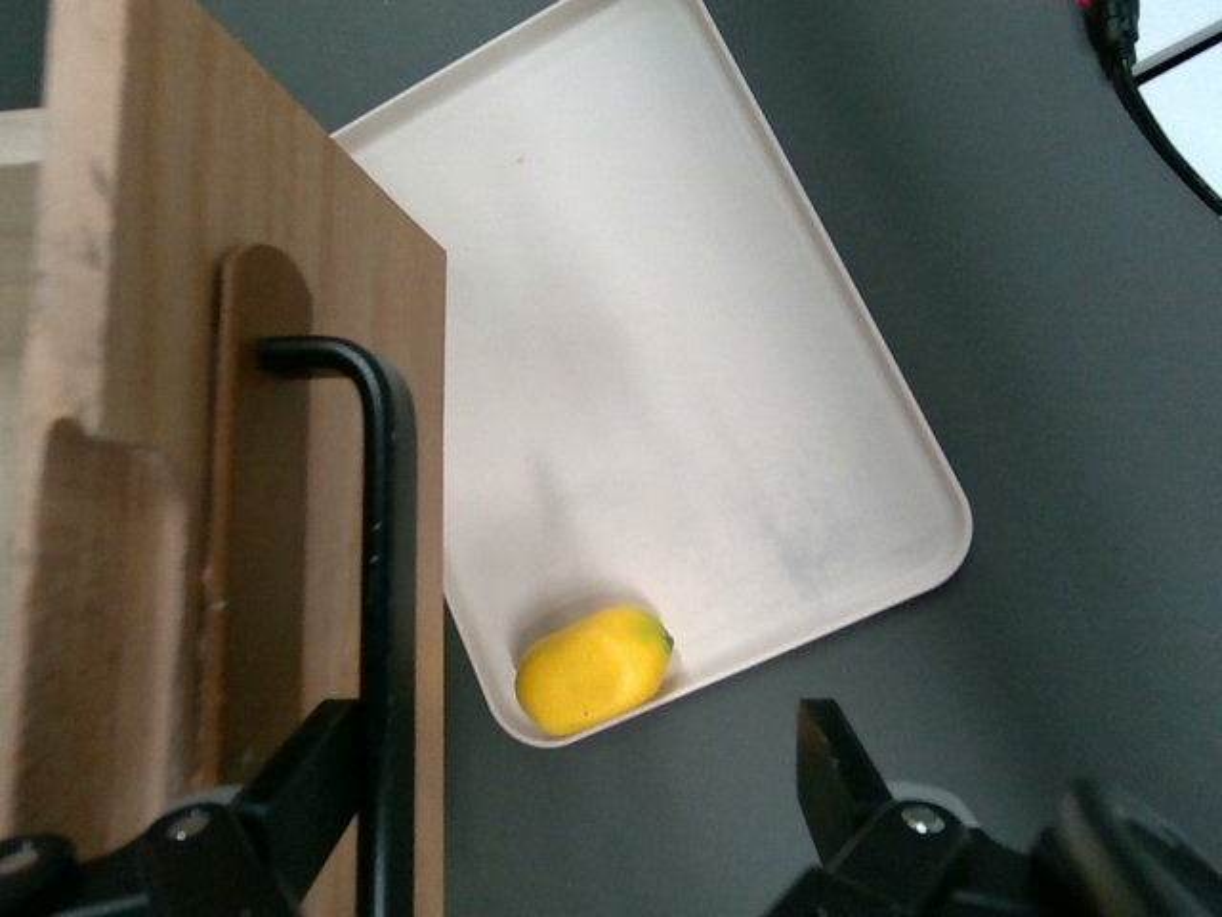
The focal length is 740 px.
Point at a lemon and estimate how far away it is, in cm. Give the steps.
Position in the image: (600, 667)
Opposite edges: (521, 705), (669, 634)
Size in pixels = √((669 − 521)² + (705 − 634)²) = 164 px
Physical size ≈ 8.1 cm
Distance = focal length × physical size / size in pixels = 740 × 8.1 / 164 = 36.5 cm
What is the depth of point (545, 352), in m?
0.415
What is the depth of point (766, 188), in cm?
39.6
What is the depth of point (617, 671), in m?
0.348
